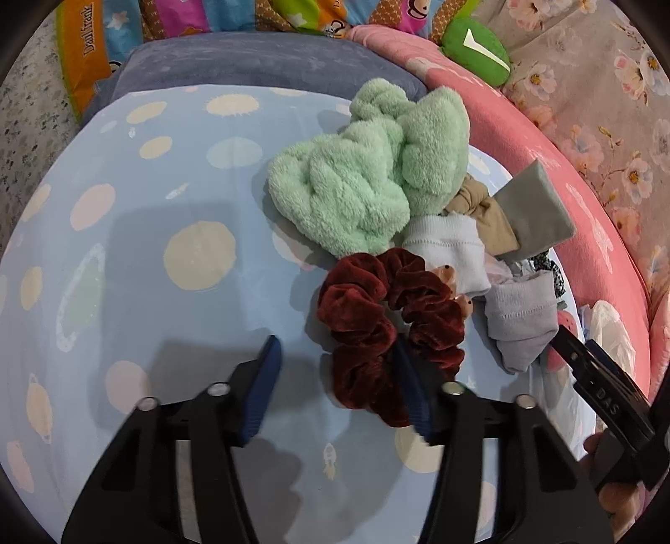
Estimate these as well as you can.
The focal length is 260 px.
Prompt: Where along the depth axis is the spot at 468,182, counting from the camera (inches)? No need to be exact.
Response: ~8 in

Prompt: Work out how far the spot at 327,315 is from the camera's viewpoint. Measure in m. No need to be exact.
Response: ~0.11 m

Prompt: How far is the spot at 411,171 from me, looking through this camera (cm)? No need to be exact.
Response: ~13 cm

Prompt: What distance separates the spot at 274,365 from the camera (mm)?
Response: ~103 mm

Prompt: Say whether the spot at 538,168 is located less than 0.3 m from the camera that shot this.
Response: Yes

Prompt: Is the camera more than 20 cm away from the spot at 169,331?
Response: No

